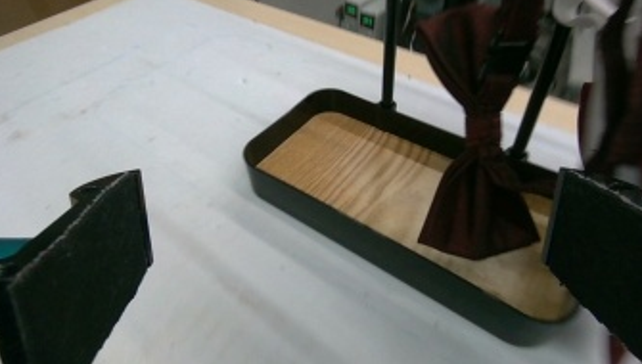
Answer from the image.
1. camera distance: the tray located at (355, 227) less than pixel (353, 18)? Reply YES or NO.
YES
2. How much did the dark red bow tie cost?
The photo can't show what the bow tie cost, so I can't tell.
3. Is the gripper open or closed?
The gripper is open, with its two jaws spread wide apart.
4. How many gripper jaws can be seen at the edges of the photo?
Two gripper jaws can be seen, one on each side.
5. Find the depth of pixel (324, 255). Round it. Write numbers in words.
Ten inches
